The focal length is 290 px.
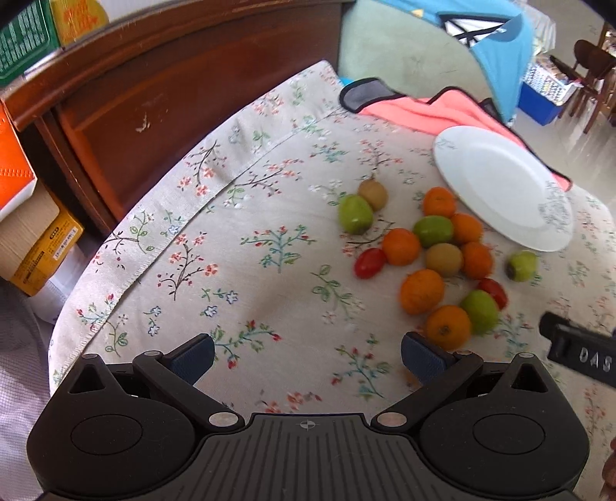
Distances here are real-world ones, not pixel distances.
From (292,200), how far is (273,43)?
0.210 meters

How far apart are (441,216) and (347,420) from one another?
0.202 metres

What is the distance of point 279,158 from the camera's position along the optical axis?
0.941ft

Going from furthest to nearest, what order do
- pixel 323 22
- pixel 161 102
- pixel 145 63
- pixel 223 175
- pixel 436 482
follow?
pixel 323 22
pixel 223 175
pixel 161 102
pixel 145 63
pixel 436 482

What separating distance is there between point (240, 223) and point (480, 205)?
0.232 meters

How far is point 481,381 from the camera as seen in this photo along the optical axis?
80 mm

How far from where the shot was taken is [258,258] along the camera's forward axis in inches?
8.67

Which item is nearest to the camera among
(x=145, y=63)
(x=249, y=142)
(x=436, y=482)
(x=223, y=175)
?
(x=436, y=482)

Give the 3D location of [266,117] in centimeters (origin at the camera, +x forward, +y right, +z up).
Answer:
(29.4, -4.9, 16.9)

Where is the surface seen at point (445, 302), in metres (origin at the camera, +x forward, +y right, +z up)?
(0.203, 0.106, -0.028)

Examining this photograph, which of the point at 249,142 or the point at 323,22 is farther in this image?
the point at 323,22

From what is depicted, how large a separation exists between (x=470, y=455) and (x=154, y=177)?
298mm

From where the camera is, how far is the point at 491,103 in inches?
12.53

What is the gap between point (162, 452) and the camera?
0.148 feet

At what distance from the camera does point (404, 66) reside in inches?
14.81

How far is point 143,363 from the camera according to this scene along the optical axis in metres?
0.085

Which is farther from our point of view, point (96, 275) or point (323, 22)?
point (323, 22)

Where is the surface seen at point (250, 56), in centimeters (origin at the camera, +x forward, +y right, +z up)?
(25.2, -6.5, 23.3)

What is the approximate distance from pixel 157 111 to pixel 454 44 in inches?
16.45

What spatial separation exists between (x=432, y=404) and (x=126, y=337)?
20.8 cm

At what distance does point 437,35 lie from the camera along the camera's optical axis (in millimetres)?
300

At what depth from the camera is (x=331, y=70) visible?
367 millimetres
